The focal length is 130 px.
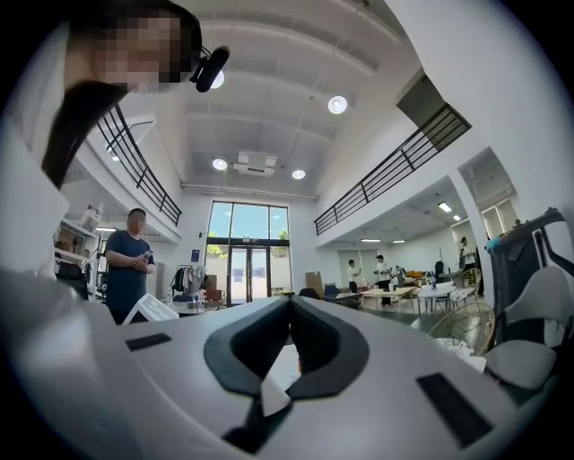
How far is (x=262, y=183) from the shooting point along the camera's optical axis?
5.595 m

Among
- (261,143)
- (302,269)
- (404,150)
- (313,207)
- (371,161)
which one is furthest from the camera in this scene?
(313,207)

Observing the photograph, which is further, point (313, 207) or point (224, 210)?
point (313, 207)

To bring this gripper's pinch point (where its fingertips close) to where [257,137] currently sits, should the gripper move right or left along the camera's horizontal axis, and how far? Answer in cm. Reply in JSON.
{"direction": "left", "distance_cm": 110.6}

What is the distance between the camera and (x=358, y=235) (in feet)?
15.542

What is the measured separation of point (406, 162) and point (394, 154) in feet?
1.350

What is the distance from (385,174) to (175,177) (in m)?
6.686

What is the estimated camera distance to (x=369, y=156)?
3.291 metres

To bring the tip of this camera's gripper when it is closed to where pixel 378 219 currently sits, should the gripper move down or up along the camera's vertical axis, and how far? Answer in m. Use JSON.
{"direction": "up", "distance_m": 0.349}

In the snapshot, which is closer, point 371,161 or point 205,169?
point 371,161

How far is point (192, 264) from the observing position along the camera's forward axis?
158.37 inches

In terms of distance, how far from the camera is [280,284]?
4.974m

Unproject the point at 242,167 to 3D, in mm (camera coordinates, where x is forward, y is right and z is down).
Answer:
(4664, -1790, -2368)

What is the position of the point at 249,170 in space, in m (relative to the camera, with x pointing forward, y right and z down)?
(4.722, -1.518, -2.264)

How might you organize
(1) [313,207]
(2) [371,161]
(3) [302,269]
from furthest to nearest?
(1) [313,207]
(3) [302,269]
(2) [371,161]

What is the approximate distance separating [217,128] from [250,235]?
401.7cm

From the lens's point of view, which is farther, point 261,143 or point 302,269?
point 302,269

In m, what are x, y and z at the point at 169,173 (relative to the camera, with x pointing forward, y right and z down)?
(3.496, -4.090, -1.926)

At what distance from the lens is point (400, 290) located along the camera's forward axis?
251.4 cm

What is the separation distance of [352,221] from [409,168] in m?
2.098

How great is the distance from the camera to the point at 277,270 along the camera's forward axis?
5119mm

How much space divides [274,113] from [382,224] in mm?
4744

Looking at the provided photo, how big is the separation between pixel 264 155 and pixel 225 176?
2.019 metres

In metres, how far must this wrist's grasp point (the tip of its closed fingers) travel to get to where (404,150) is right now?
3.921

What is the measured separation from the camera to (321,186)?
18.853ft

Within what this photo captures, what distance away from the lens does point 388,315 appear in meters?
2.434

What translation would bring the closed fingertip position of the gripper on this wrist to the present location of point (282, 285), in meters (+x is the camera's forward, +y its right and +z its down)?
(4.868, -0.303, 2.055)
